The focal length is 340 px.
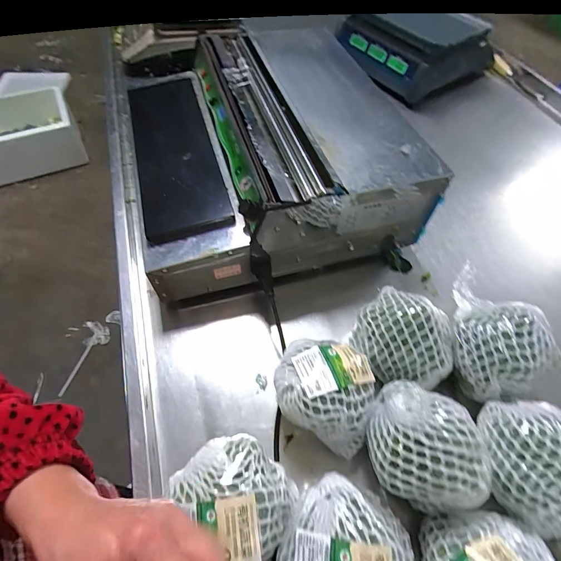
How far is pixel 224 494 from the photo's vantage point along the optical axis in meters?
0.313

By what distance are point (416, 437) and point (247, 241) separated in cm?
30.1

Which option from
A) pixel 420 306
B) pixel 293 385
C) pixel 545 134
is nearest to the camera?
pixel 293 385

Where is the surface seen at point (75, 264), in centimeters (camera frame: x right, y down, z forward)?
(-81.3, -6.3, 134.0)

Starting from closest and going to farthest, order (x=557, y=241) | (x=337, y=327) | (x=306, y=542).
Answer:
(x=306, y=542) < (x=337, y=327) < (x=557, y=241)

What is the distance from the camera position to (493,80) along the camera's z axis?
0.996 m

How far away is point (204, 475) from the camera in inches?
12.94

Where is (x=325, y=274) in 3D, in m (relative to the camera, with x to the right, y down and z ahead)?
(0.077, -0.010, 0.581)

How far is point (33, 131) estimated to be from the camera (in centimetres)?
155.4

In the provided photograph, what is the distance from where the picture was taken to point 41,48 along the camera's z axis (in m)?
1.913

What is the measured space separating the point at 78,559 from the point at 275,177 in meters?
0.403

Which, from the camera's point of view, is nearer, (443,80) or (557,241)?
(557,241)

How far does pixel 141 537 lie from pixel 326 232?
1.284ft

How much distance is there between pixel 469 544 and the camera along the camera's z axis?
315 millimetres

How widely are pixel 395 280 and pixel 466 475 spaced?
0.317 metres

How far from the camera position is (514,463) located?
0.346 metres

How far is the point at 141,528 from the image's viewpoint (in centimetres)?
21.0

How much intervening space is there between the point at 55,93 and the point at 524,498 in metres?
1.942

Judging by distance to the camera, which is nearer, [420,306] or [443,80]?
[420,306]

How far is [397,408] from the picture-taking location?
359 millimetres

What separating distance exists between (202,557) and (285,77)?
74.2 cm

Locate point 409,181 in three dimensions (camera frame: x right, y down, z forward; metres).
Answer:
(0.178, -0.137, 0.465)

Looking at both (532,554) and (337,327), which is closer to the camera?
(532,554)
